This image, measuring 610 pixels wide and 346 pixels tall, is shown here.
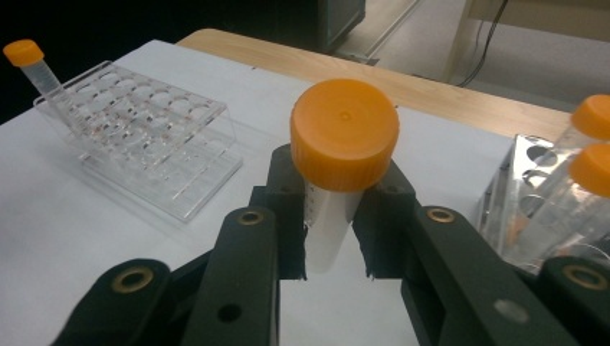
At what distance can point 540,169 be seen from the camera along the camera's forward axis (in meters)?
0.19

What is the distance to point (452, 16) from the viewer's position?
82.11 inches

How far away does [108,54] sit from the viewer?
1057 millimetres

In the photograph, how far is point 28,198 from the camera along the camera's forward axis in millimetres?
293

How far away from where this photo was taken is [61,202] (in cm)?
28.8

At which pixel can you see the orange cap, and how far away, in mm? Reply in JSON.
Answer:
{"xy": [346, 133], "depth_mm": 59}

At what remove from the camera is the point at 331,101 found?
6.1 cm

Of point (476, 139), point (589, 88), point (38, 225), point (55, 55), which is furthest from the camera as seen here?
point (589, 88)

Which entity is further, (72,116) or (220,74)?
(220,74)

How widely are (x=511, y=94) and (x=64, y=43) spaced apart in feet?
5.82

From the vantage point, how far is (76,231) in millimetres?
266

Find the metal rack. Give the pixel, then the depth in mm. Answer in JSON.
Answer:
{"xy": [522, 172], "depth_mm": 192}

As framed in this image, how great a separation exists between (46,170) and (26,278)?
123 millimetres

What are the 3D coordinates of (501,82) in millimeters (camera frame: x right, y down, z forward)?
(972, -444, 1535)

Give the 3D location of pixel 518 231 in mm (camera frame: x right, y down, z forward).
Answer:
(114, 31, 166)

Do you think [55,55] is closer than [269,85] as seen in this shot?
No

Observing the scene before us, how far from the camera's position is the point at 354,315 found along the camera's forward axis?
0.21m

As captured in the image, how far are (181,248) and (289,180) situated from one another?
0.20 metres

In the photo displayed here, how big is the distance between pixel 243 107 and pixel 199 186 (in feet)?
0.41

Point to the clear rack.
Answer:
[144,133]
